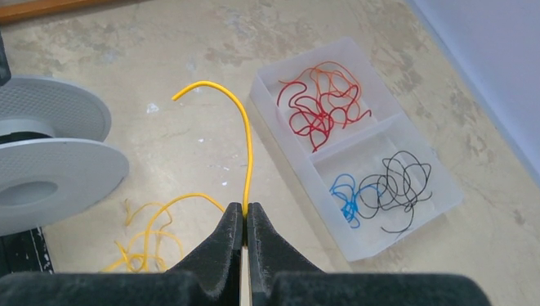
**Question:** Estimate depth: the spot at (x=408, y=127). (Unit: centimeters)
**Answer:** 52.2 cm

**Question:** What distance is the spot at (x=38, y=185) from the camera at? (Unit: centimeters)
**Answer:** 32.1 cm

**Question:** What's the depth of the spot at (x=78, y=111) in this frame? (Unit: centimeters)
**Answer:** 34.4 cm

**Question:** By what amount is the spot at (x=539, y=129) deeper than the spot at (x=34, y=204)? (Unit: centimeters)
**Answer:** 26.0 cm

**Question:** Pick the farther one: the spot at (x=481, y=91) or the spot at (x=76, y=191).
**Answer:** The spot at (x=481, y=91)

